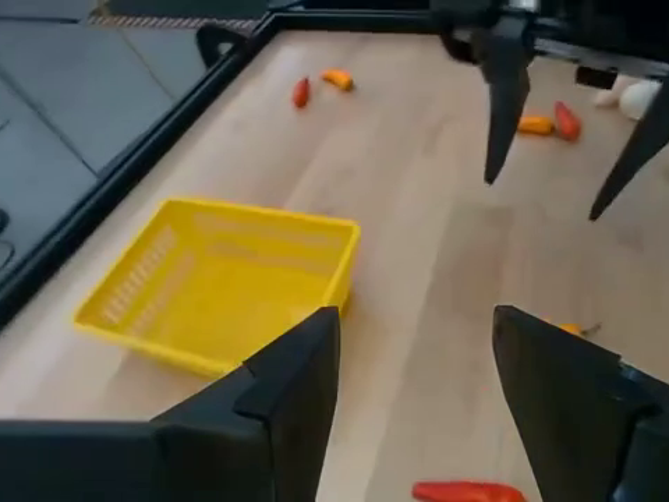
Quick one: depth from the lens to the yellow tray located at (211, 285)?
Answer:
0.34 m
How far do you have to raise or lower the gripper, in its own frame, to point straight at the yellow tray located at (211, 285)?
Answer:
0.08 m down
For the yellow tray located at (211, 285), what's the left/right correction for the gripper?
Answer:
0.13 m to the left
